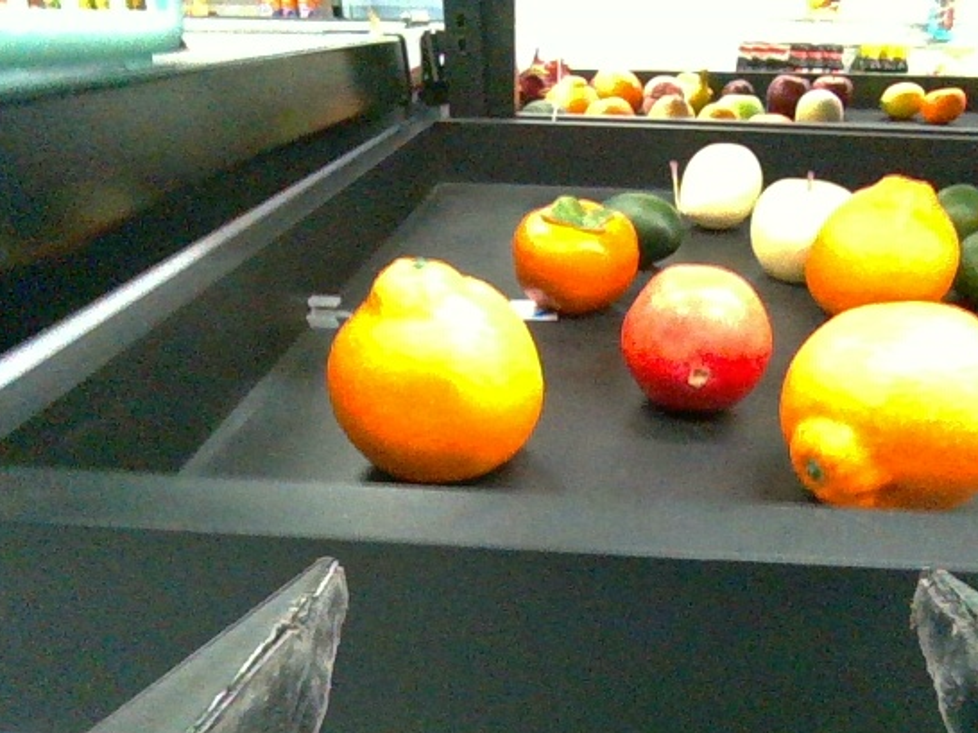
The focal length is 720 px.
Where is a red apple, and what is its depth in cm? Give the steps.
Location: (695, 327)
Endpoints: (622, 337), (771, 337)
Apparent size = 771 − 622 = 149 px
Real size ≈ 7.3 cm
Depth = focal length × real size / apparent size = 720 × 7.3 / 149 = 35.3 cm
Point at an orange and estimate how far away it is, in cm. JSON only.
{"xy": [907, 398], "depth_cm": 25.0}
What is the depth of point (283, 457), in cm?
31.9
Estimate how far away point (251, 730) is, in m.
0.076
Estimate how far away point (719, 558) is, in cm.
17.7
